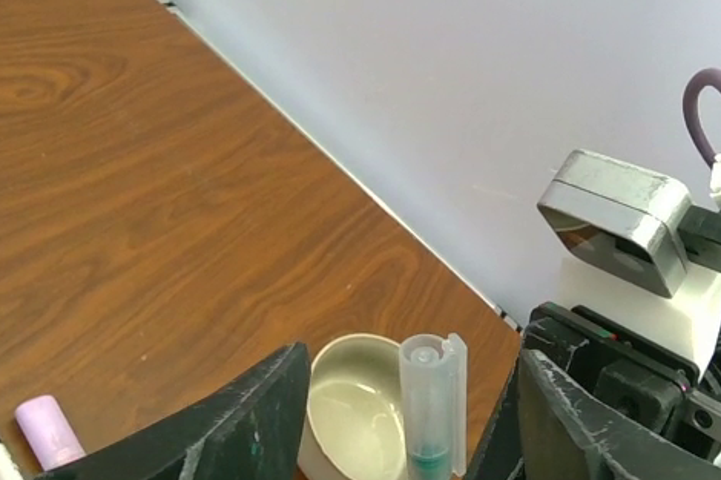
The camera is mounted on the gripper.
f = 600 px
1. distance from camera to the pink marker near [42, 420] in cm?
38.0cm.
